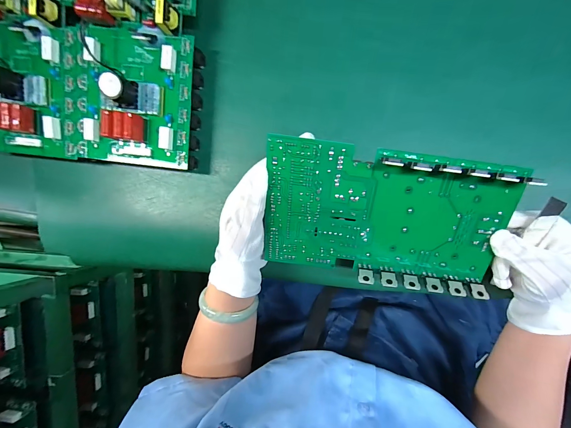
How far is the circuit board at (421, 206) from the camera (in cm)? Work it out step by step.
Opposite edges: (267, 144), (545, 185)
Actual span ≈ 26.0 cm
Span in the image = √((545 - 267)² + (185 - 144)²) = 281 px
Focal length ≈ 270 px
Distance from the camera = focal length × actual span / span in the image = 270 × 26.0 / 281 = 25.0 cm
